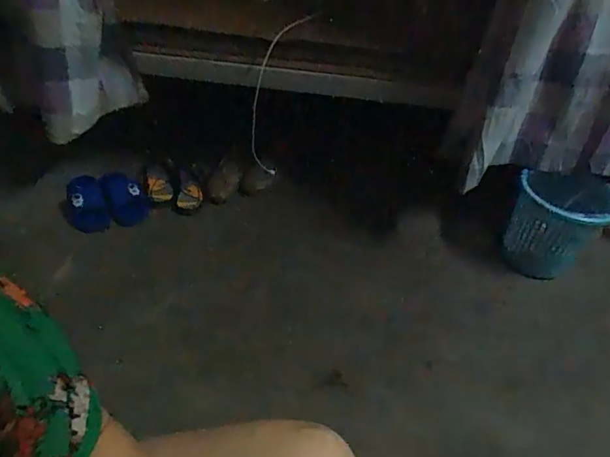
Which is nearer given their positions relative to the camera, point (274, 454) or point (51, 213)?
point (274, 454)

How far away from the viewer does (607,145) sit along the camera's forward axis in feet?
3.47

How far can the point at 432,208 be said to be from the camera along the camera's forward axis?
1.17m

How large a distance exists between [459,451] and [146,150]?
1181 mm

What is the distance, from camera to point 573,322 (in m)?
1.11

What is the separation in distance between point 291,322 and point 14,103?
2.938ft

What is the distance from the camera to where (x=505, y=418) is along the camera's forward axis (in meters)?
0.94

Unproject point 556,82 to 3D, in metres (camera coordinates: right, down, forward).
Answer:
(0.546, -0.317, 1.029)

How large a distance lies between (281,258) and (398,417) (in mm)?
454

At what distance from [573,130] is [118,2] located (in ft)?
3.37

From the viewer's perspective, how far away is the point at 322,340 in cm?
106.2

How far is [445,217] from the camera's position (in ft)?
3.87

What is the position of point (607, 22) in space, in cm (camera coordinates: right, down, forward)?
(58.7, -39.9, 91.7)

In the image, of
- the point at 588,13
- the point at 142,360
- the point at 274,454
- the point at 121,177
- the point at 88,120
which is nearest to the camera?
the point at 274,454

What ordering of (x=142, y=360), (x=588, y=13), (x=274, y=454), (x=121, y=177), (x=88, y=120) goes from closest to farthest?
(x=274, y=454) → (x=588, y=13) → (x=142, y=360) → (x=88, y=120) → (x=121, y=177)

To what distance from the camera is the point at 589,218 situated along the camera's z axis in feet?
3.57

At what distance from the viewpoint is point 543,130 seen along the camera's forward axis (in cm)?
106.7

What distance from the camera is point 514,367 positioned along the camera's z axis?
978mm

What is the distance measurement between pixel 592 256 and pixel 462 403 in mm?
605

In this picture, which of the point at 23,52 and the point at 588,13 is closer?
the point at 588,13

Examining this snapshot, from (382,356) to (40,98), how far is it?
102.4cm

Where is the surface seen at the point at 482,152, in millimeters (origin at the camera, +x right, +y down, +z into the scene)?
(376, -161, 1003)

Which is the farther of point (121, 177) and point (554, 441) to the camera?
point (121, 177)
